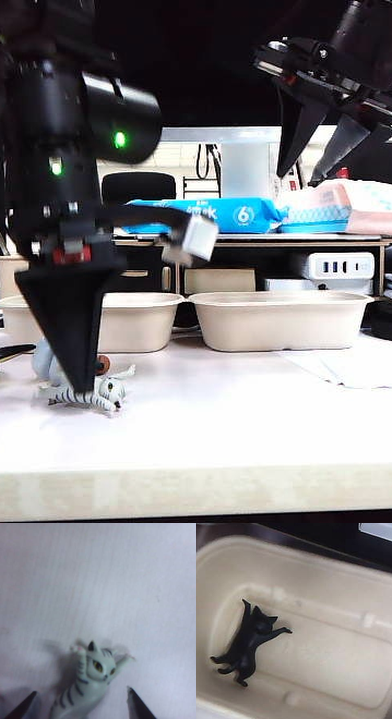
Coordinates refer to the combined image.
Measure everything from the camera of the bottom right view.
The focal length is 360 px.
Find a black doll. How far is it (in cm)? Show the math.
Pixel: (246, 644)
Edges: (235, 672), (267, 615)
Apparent size = sqrt((267 - 235)^2 + (672 - 615)^2) = 65 px
Real size: about 4.8 cm
Depth = focal length * real size / apparent size = 360 * 4.8 / 65 = 26.6 cm
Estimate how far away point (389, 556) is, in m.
0.228
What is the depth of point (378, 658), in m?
0.259
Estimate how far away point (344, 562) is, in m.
0.229
